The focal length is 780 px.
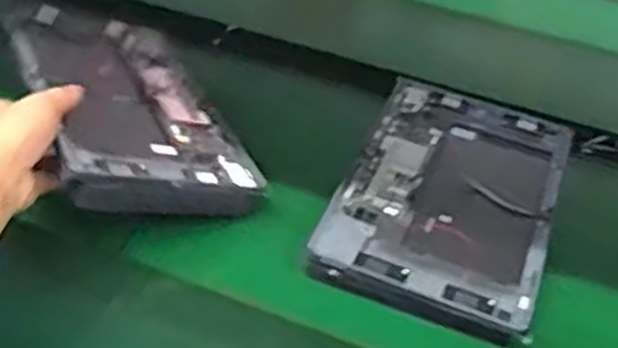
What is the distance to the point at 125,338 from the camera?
0.523 meters

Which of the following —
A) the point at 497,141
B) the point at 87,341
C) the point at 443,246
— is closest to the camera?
the point at 87,341

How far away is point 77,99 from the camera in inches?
22.97

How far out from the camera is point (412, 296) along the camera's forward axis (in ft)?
1.836

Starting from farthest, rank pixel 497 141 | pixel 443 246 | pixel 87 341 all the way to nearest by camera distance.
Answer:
pixel 497 141
pixel 443 246
pixel 87 341

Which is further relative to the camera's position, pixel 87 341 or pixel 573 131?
pixel 573 131

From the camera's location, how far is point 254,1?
119.3 cm

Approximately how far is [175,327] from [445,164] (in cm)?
27.3

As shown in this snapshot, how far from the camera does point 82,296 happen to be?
532 millimetres

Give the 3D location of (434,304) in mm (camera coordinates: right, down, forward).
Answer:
(88, 92, 557)

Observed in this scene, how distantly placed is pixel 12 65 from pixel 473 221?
388 mm

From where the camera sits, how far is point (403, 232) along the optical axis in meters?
0.600

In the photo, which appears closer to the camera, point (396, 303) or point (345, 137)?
point (396, 303)

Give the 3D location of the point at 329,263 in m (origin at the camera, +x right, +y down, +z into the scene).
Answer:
(0.014, 0.065, 0.570)

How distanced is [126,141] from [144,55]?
16.3 centimetres

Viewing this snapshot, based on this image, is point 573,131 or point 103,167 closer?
point 103,167

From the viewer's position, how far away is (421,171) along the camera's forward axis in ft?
2.158

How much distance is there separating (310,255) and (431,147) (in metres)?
0.174

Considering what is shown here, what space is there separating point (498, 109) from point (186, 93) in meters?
0.293

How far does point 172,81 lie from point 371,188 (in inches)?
8.28

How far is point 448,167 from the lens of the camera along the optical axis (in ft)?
2.178

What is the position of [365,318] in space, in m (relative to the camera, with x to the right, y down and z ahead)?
(0.039, 0.100, 0.549)

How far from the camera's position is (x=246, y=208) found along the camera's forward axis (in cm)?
59.8
